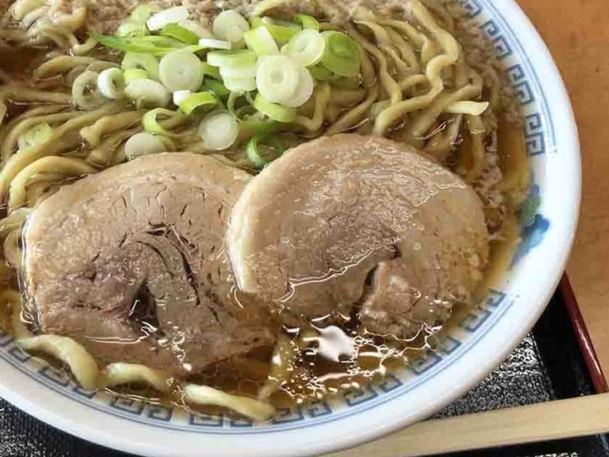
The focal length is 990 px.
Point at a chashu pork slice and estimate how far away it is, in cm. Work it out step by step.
Pixel: (359, 235)
Opposite edges: (229, 220), (487, 248)
Size in pixels = sqrt((487 - 229)^2 + (248 - 220)^2) = 260 px
Real size ≈ 8.1 cm
Distance from the camera = focal length * real size / size in pixels = 990 * 8.1 / 260 = 30.8 cm
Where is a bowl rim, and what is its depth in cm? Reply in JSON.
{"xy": [288, 437], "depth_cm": 27.5}
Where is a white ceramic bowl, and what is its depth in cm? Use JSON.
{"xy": [299, 421], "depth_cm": 28.4}
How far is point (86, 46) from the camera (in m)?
0.36
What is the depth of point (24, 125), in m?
0.34
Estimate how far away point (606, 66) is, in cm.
40.5
